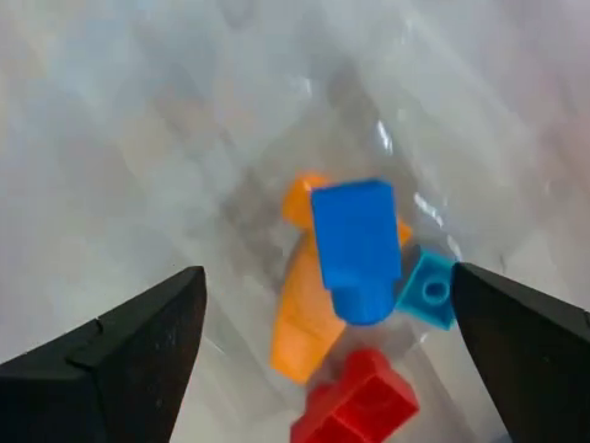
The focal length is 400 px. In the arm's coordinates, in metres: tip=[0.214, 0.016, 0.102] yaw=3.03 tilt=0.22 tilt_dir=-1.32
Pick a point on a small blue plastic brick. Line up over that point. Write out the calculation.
Small blue plastic brick: at (355, 228)
Going straight down, the gripper lands at: (338, 246)
Gap right in the picture ≈ 0.006 m
Gap up in the picture ≈ 0.008 m
Picture right, in the arm's axes = (cos(yaw), sin(yaw)) = (cos(3.03), sin(3.03)) = (-0.994, 0.111)
Picture up, in the arm's axes = (-sin(yaw), cos(yaw)) = (-0.111, -0.994)
Move = gap right * picture right + gap up * picture up = 0.006 * (-0.994, 0.111) + 0.008 * (-0.111, -0.994) = (-0.007, -0.007) m
Target = tip + move = (0.214, 0.016) + (-0.007, -0.007) = (0.207, 0.009) m
Length of the move = sqrt((-0.007)^2 + (-0.007)^2) = 0.010 m
Lined up to begin with (within 0.02 m)? 0.010 < 0.02, so yes
